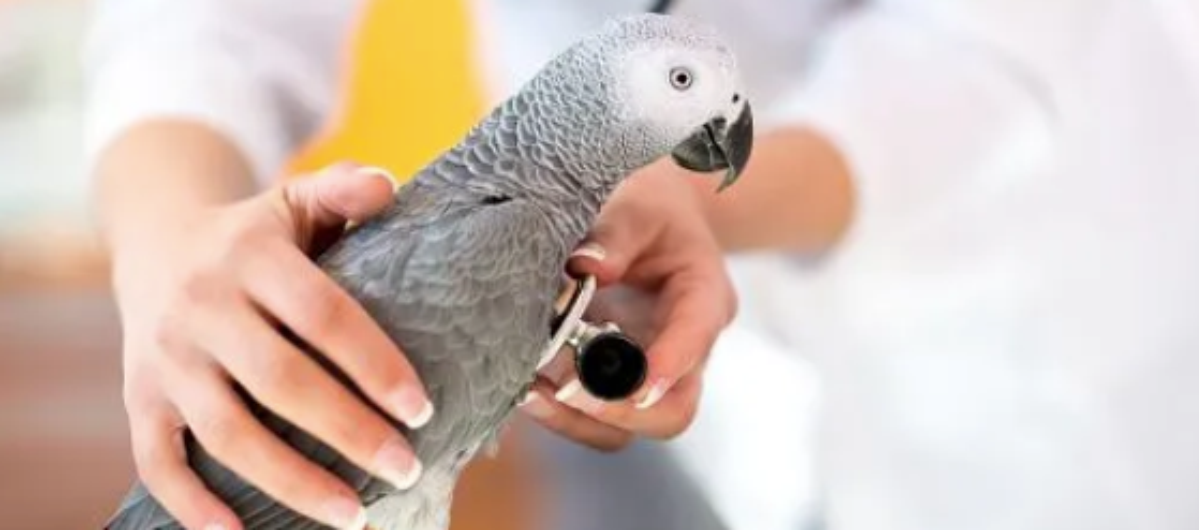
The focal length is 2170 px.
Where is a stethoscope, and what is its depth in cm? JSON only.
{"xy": [595, 348], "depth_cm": 68.6}
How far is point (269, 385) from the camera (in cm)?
65.4
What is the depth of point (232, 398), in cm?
66.9
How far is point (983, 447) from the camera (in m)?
0.95
